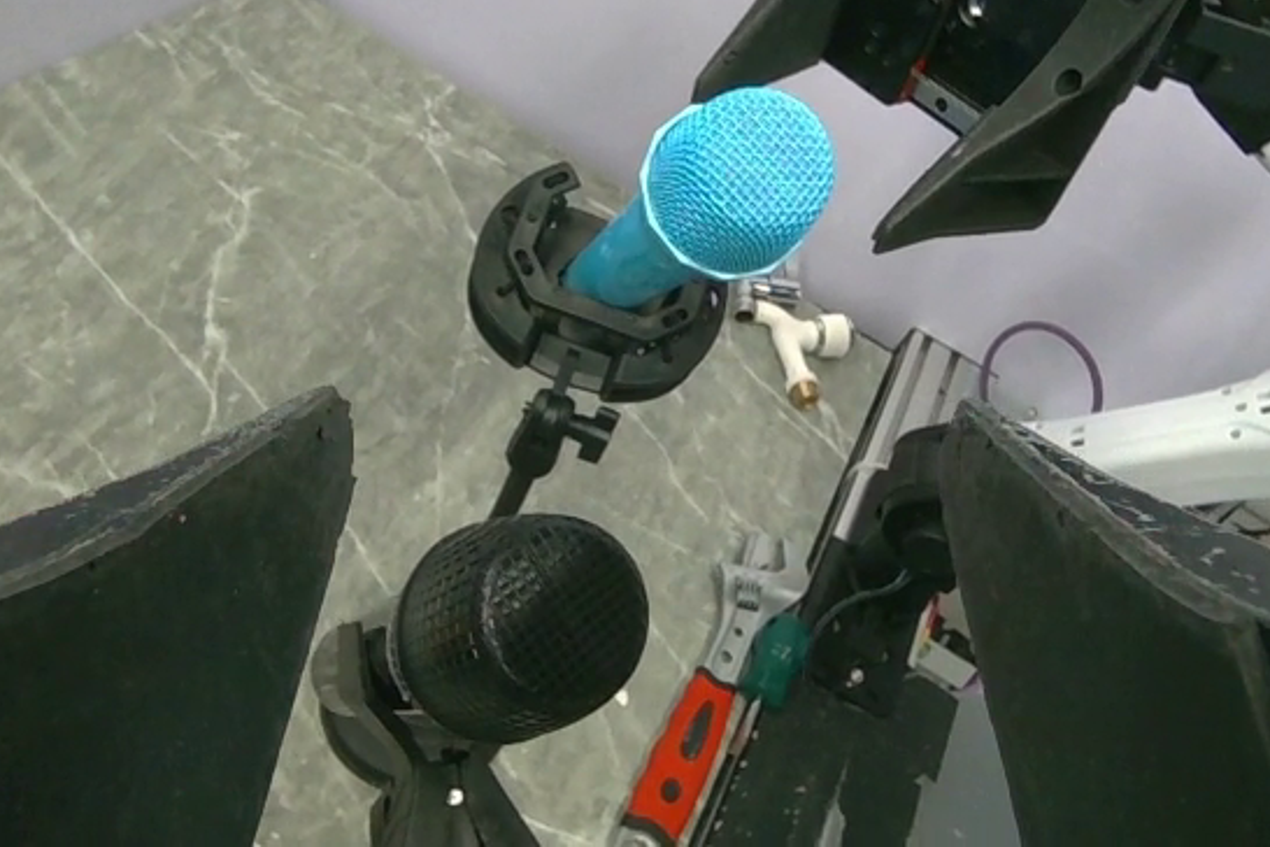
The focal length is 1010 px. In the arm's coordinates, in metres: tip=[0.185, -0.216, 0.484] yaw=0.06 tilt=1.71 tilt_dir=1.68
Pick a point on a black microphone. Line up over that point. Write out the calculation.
Black microphone: at (512, 643)
Going straight down, the gripper lands at: (550, 601)
Gap right in the image ≈ -0.006 m
Gap up in the image ≈ -0.009 m
Image right, in the arm's axes = (cos(yaw), sin(yaw)) = (cos(0.06), sin(0.06)) = (0.998, 0.060)
Image up, in the arm's axes = (-sin(yaw), cos(yaw)) = (-0.060, 0.998)
Move = gap right × image right + gap up × image up = -0.006 × (0.998, 0.060) + (-0.009) × (-0.060, 0.998) = (-0.005, -0.009) m
Target = tip + move = (0.185, -0.216) + (-0.005, -0.009) = (0.180, -0.225) m
Length of the move = √((-0.005)² + (-0.009)²) = 0.010 m
Lined up before the move (within 0.02 m)? 0.010 < 0.02, so yes
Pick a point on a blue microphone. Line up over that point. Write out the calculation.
Blue microphone: at (740, 166)
Going straight down, the gripper lands at: (550, 601)
Gap right in the image ≈ 0.026 m
Gap up in the image ≈ 0.106 m
Image right, in the arm's axes = (cos(yaw), sin(yaw)) = (cos(0.06), sin(0.06)) = (0.998, 0.060)
Image up, in the arm's axes = (-sin(yaw), cos(yaw)) = (-0.060, 0.998)
Move = gap right × image right + gap up × image up = 0.026 × (0.998, 0.060) + 0.106 × (-0.060, 0.998) = (0.020, 0.107) m
Target = tip + move = (0.185, -0.216) + (0.020, 0.107) = (0.205, -0.109) m
Length of the move = √(0.020² + 0.107²) = 0.109 m
Lined up before the move (within 0.02 m)? 0.109 ≥ 0.02, so no
